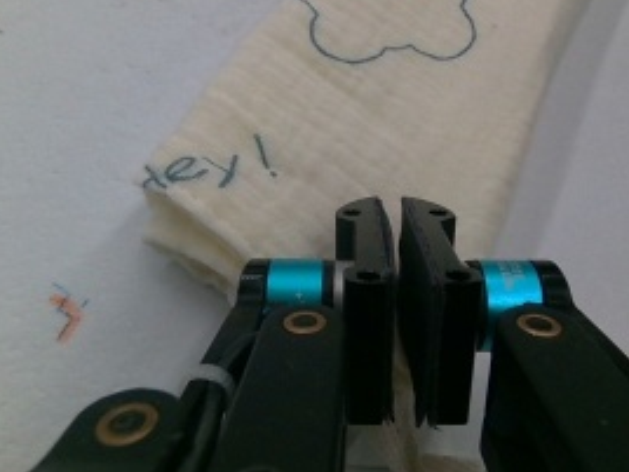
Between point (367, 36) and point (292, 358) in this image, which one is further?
point (367, 36)

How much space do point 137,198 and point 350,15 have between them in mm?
80

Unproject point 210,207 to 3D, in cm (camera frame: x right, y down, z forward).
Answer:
(-2.1, -0.6, 10.3)

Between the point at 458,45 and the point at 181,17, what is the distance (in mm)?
86

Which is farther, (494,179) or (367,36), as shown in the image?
(367,36)

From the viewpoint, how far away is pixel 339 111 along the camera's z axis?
0.421 feet

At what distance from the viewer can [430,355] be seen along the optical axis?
3.06 inches

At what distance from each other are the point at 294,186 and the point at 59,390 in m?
0.063

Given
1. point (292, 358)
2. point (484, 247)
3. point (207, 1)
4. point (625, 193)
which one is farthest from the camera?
point (207, 1)

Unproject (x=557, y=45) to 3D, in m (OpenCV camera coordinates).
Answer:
(0.079, -0.062, 0.159)

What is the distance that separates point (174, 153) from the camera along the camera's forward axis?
0.355 ft

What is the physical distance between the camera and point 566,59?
0.159 m

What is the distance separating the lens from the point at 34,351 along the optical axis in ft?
0.359

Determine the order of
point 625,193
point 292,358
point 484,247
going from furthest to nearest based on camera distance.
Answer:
point 625,193
point 484,247
point 292,358

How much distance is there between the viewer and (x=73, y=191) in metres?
0.128

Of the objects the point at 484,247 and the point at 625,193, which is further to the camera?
the point at 625,193

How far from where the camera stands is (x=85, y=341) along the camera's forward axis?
111 mm

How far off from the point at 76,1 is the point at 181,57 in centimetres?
4.2

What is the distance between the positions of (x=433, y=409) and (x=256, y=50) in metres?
0.099

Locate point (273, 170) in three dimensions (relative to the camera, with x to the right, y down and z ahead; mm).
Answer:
(-9, -15, 114)

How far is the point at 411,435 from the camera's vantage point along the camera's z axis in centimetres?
8.8

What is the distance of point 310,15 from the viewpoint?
5.66 inches

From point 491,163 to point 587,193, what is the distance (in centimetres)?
3.1
